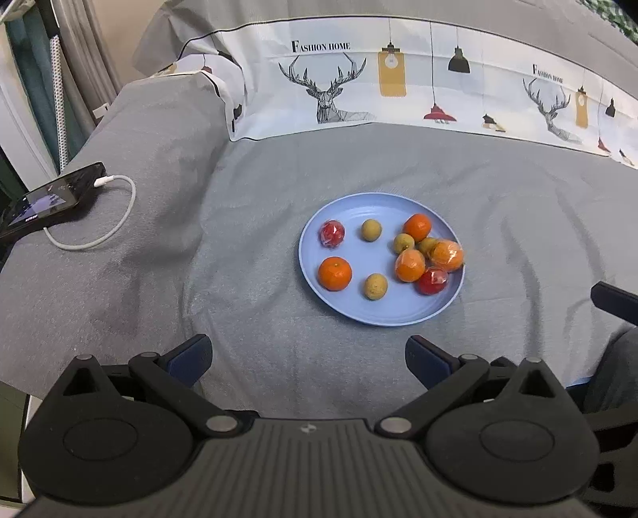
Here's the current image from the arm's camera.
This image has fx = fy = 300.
1. how far away is the bare orange seen at x=335, y=273 from the camera in this shot
Answer in inches. Digits only.
12.7
2. how far away is the grey bedspread seen at x=518, y=223 from the camera in this shot
Answer in inches. Digits only.
14.9
3. how far away is the white cloth seen at x=399, y=88 from the camera in this shot
Answer in inches. Digits only.
22.5
4. how far away is the wrapped red fruit seen at x=332, y=234 from the camera in this shot
Answer in inches. Digits only.
14.0
5. how far away is the round blue plate seen at x=351, y=307 from the camera in this shot
Answer in inches. Digits only.
12.6
6. How wide is the wrapped red fruit seen at x=332, y=234 where the fingers would close on it (inches)? Digits only.
1.3
7. Using depth, how far is the wrapped red fruit seen at x=332, y=234 from the grey bedspread seen at x=518, y=223 (inches)? Digits only.
11.9
